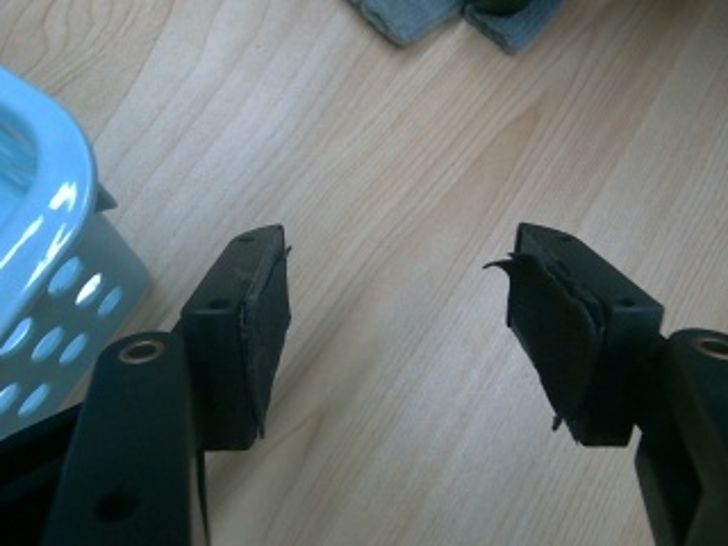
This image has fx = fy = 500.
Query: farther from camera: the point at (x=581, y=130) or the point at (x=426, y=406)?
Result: Of the point at (x=581, y=130) and the point at (x=426, y=406), the one sitting further away is the point at (x=581, y=130).
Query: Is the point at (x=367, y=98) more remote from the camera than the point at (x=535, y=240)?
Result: Yes.
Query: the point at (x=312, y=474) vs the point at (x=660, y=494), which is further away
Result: Between the point at (x=660, y=494) and the point at (x=312, y=474), the one that lies farther from the camera is the point at (x=312, y=474).
